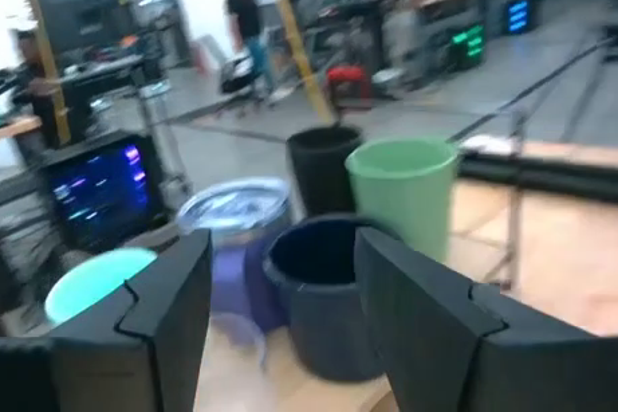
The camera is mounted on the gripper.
Should someone push the dark tumbler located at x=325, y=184 leftward, as the camera sees it, to bring it within the gripper's reach? Answer: yes
Which side of the gripper, left or right, faces toward the dark tumbler in the camera image? Answer: right
